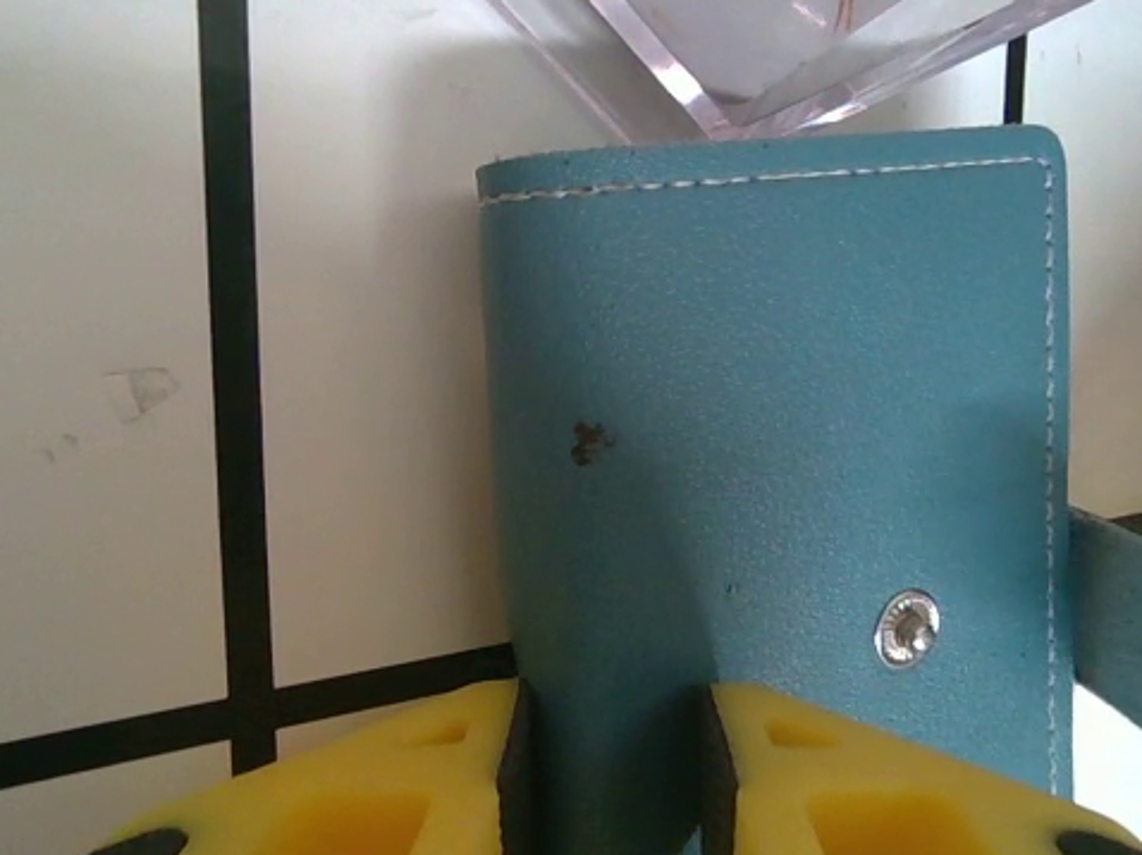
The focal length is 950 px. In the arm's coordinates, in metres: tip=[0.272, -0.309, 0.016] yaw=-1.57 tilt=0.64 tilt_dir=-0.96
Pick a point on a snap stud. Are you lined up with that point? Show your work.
Snap stud: at (909, 631)
Going straight down, the gripper lands at: (618, 729)
Gap right in the image ≈ 0.031 m
Gap up in the image ≈ 0.007 m
Image right, in the arm's axes = (cos(yaw), sin(yaw)) = (cos(-1.57), sin(-1.57)) = (0.001, -1.000)
Image up, in the arm's axes = (-sin(yaw), cos(yaw)) = (1.000, 0.001)
Move = gap right × image right + gap up × image up = 0.031 × (0.001, -1.000) + 0.007 × (1.000, 0.001) = (0.007, -0.031) m
Target = tip + move = (0.272, -0.309) + (0.007, -0.031) = (0.279, -0.340) m
Distance to move = √(0.007² + (-0.031)²) = 0.032 m
Lined up (within 0.02 m)? 0.032 ≥ 0.02, so no
